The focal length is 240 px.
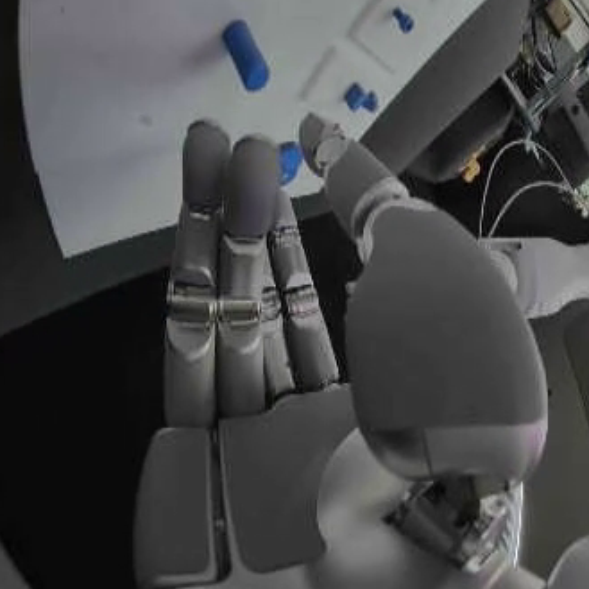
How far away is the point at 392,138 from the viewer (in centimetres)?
42.3

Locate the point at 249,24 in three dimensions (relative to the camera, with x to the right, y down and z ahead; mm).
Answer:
(-35, -131, 110)

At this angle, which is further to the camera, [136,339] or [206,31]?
[136,339]

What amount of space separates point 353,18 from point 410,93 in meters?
0.221

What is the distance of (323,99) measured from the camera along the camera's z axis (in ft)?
0.699

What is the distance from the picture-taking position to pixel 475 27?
18.5 cm

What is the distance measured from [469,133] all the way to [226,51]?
1507mm

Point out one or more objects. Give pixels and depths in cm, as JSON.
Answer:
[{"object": "blue peg", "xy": [246, 54], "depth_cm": 10.2}]

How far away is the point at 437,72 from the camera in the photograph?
0.264 meters

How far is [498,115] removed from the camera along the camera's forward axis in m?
0.824

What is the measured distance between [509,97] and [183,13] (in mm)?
1491

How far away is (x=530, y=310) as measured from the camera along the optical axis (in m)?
0.227

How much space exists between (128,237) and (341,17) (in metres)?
0.270

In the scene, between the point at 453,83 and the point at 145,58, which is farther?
the point at 453,83

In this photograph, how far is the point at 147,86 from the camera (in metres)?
0.110

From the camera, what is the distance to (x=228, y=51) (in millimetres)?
107

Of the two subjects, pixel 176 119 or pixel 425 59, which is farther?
pixel 425 59

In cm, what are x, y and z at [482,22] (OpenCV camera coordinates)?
(25.9, -31.0, 17.6)
